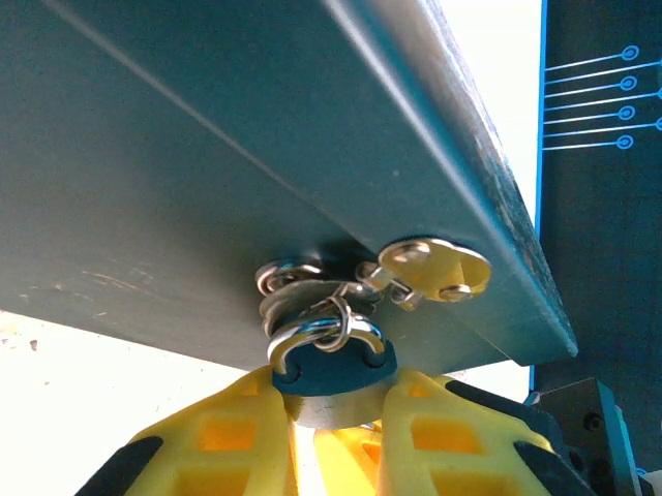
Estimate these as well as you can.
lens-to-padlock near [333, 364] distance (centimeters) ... 8.2
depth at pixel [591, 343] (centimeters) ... 56.3
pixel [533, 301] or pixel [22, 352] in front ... pixel [533, 301]
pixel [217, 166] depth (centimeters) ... 5.5
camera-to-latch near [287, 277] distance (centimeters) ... 7.8
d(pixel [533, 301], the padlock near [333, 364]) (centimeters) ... 4.2
